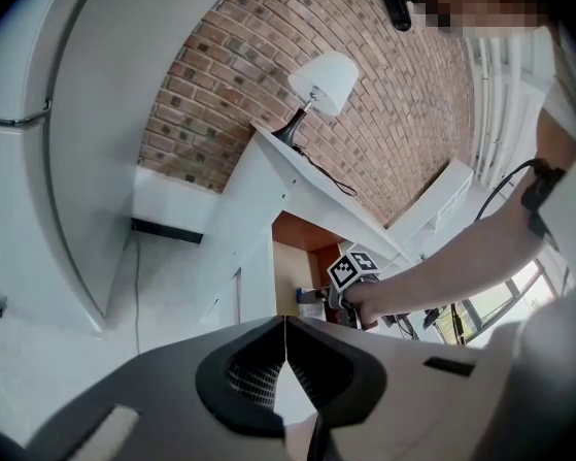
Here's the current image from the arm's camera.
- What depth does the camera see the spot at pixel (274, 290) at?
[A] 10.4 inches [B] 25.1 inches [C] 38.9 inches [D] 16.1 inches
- A
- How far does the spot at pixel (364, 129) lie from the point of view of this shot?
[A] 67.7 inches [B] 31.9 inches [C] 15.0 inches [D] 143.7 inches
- B
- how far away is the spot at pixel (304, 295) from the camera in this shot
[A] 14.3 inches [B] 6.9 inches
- A
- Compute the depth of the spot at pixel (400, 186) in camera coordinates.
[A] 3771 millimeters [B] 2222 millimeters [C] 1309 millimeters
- C
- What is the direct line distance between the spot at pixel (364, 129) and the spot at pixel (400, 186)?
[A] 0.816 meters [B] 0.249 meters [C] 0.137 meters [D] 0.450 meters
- A
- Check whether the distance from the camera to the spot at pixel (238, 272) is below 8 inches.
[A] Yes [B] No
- B
